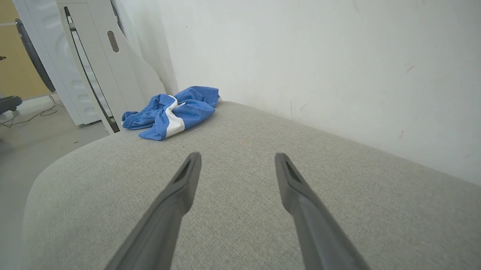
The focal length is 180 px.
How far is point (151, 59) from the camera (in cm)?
118.9
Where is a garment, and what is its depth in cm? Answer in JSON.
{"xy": [173, 113], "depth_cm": 39.4}
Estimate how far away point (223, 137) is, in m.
0.353
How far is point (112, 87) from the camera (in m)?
0.856
